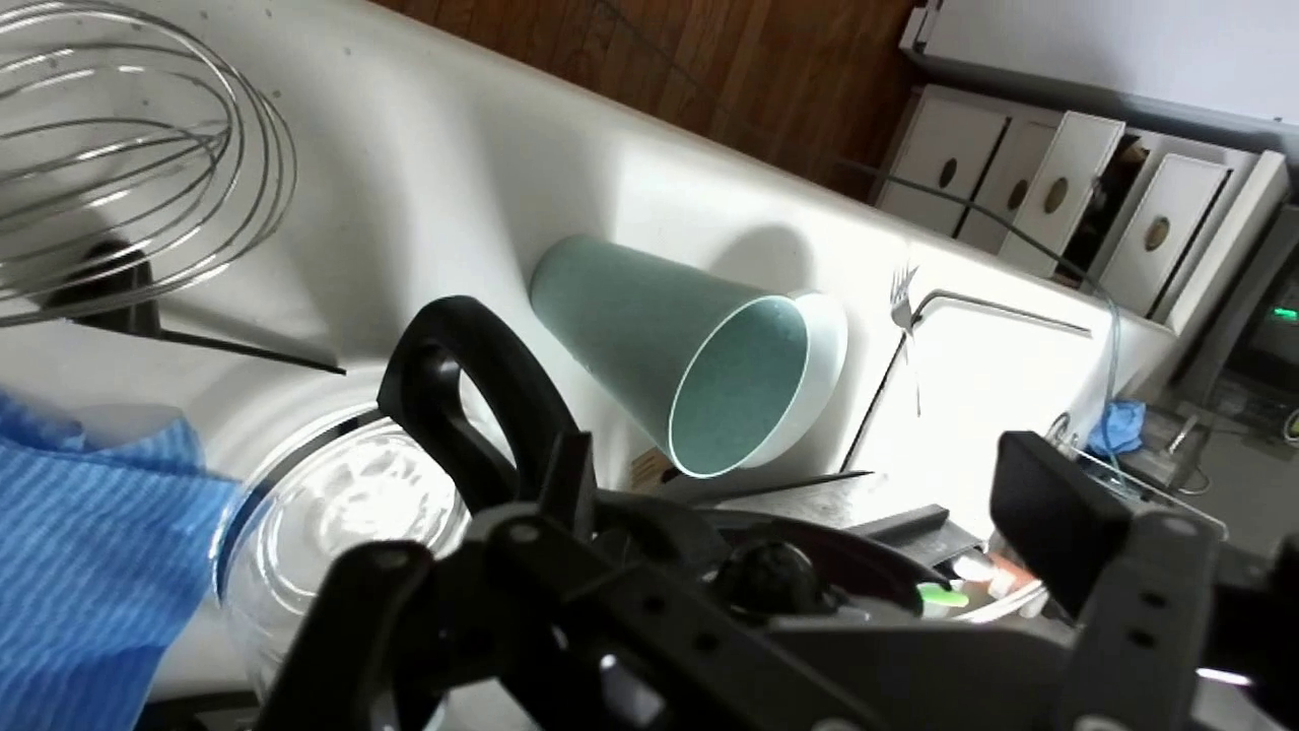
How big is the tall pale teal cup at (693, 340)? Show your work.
Physical size ~ 12.9 cm
Edge pixels: (598, 239), (775, 427)
Size in the image = sqrt((775 - 598)**2 + (427 - 239)**2) = 258 px
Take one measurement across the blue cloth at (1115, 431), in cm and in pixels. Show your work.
Physical size ~ 10.4 cm
Edge pixels: (1113, 454), (1119, 401)
Size in the image = sqrt((1119 - 1113)**2 + (454 - 401)**2) = 53 px
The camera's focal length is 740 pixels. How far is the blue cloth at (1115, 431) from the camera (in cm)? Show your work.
Depth = focal length * physical size / size in the image = 740 * 10.4 / 53 = 145.2 cm
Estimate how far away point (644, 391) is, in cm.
31.4
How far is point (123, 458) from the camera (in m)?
0.29
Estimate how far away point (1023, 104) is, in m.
1.84
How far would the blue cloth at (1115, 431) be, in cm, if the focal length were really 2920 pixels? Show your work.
Depth = focal length * physical size / size in the image = 2920 * 10.4 / 53 = 573.0 cm
